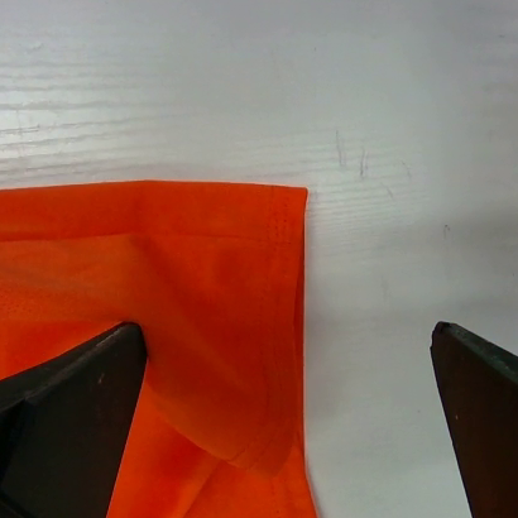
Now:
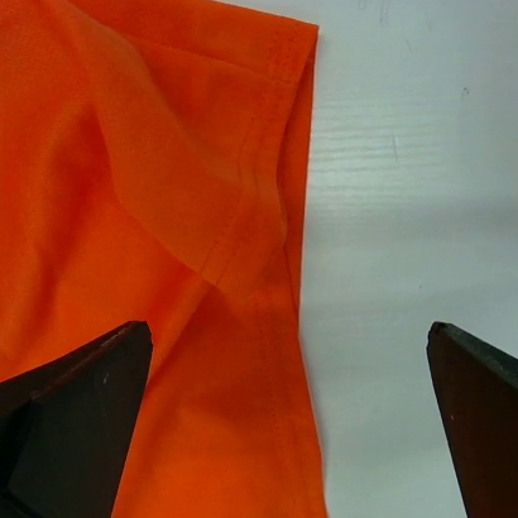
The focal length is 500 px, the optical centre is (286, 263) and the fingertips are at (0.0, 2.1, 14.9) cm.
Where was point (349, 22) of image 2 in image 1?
[332, 180]
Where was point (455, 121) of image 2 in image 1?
[439, 257]
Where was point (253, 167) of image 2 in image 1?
[269, 338]
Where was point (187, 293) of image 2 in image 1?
[202, 460]
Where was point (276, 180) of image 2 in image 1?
[293, 344]
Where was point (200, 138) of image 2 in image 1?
[218, 319]
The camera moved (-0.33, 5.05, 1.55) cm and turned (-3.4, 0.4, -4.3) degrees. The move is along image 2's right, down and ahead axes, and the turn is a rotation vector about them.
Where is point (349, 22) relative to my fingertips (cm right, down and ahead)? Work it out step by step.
In image 1: (332, 180)
Lens distortion: small
With the camera's turn undone = (332, 180) rotated by (3.4, -0.4, 4.3) degrees = (336, 153)
Parallax in y = 153 - 22 = 131 px
Pixels from centre = 153 - 263 = -110 px
Depth = (focal length × move down - pixels from centre × move ahead) / parallax = (500 × 5.05 - (-110) × 1.55) / 131 = (2525 - (-170.5)) / 131 = 2695.5 / 131 = 20.6 cm
Right of the camera = (x - centre x) × depth / focal length = (349 - 286) × 20.6 / 500 = 2.6 cm
Down from the camera = (y - centre y) × depth / focal length = (22 - 263) × 20.6 / 500 = -9.9 cm
From the fingertips = (right, down, depth) - fingertips = (2.6, -9.9, 20.6) - (0.0, 2.1, 14.9) = (2.6, -12.0, 5.7) cm
Would the fingertips close on that exact spot? no
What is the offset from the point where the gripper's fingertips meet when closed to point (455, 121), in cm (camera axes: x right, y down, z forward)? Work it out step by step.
In image 1: (439, 257)
Lens distortion: small
With the camera's turn undone = (439, 257) rotated by (3.4, -0.4, 4.3) degrees = (437, 239)
Parallax in y = 239 - 121 = 118 px
Pixels from centre = 239 - 263 = -24 px
Depth = (focal length × move down - pixels from centre × move ahead) / parallax = (500 × 5.05 - (-24) × 1.55) / 118 = (2525 - (-37.2)) / 118 = 2562.2 / 118 = 21.7 cm
Right of the camera = (x - centre x) × depth / focal length = (455 - 286) × 21.7 / 500 = 7.3 cm
Down from the camera = (y - centre y) × depth / focal length = (121 - 263) × 21.7 / 500 = -6.2 cm
From the fingertips = (right, down, depth) - fingertips = (7.3, -6.2, 21.7) - (0.0, 2.1, 14.9) = (7.3, -8.3, 6.8) cm
Would the fingertips close on that exact spot? no
